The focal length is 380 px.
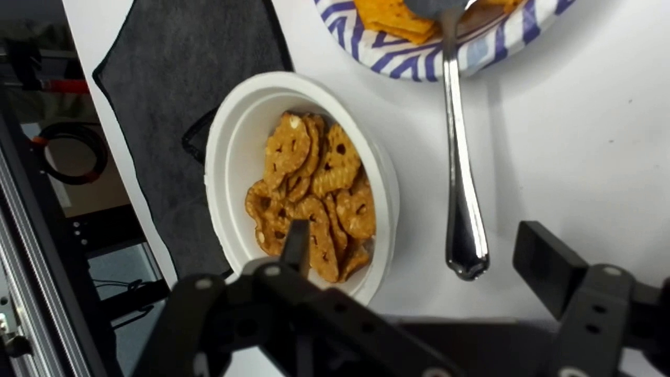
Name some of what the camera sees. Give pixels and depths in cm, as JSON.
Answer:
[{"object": "silver spatula", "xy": [461, 199], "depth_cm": 16.0}]

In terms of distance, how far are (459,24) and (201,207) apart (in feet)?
1.016

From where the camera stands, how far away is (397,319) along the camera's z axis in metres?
0.265

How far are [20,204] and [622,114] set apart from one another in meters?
0.615

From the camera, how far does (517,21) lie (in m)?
0.151

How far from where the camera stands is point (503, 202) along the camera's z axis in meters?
0.203

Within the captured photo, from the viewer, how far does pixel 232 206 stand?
28.1cm

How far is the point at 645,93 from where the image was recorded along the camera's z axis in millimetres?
159

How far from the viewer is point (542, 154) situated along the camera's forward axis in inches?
7.36

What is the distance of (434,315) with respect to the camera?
0.802 ft

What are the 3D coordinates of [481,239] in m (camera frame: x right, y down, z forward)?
(0.058, 0.020, 0.156)

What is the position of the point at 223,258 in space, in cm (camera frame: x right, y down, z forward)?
(-11.7, 7.0, 39.2)

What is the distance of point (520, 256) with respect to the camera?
0.515ft

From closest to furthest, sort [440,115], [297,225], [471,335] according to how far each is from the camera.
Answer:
1. [471,335]
2. [297,225]
3. [440,115]

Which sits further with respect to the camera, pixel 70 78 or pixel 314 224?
pixel 70 78

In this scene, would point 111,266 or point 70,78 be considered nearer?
point 70,78

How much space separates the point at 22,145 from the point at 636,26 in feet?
2.082

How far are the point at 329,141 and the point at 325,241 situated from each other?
64 millimetres
